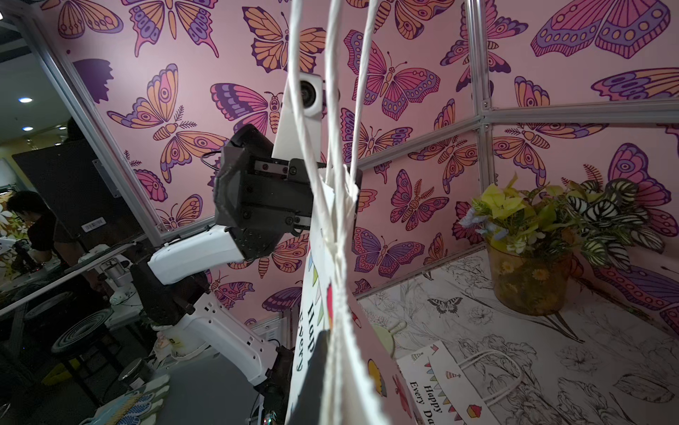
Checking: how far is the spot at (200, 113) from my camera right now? Around 62.7 cm.
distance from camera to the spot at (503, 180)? It's 76.1 cm away.
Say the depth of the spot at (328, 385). Roughly 6.8 cm.
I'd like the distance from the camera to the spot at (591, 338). 48.9 cm.
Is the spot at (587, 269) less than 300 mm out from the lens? No.
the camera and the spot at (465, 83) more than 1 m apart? No.
